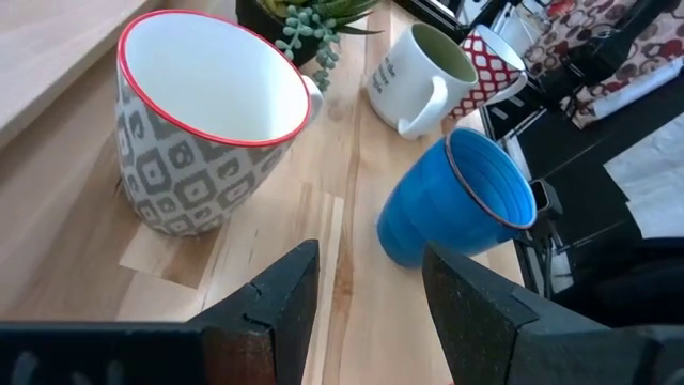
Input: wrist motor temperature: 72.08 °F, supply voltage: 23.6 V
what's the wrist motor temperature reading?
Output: the wrist motor temperature is 72.08 °F.
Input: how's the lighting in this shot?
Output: bright, but a little soft
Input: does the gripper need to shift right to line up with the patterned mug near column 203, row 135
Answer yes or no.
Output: No
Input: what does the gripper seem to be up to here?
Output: it looks like it's reaching in to pick up the blue cup.
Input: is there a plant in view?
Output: yes, there is
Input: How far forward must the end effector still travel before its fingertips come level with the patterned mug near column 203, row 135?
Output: 4 centimetres
